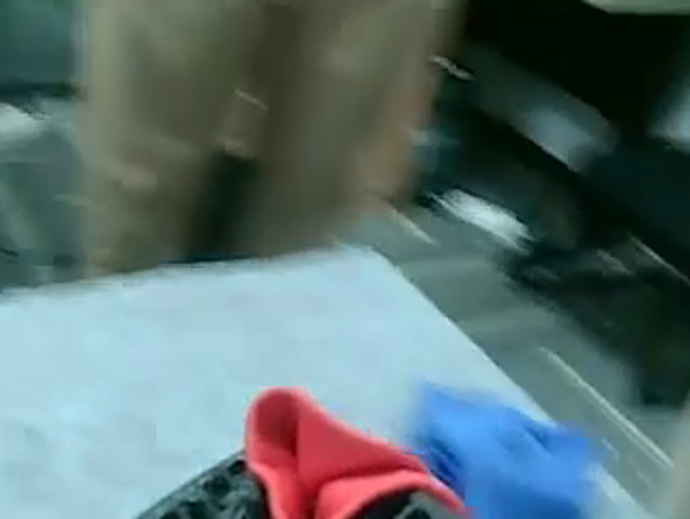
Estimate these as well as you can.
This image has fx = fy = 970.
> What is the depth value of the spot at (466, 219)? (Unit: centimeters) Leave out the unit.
250.2
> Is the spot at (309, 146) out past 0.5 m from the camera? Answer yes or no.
Yes
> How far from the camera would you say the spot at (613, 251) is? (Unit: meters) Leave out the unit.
2.335
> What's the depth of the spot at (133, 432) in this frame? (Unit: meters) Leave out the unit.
0.604
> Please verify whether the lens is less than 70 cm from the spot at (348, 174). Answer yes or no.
No
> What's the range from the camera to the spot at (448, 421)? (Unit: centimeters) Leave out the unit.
58.8
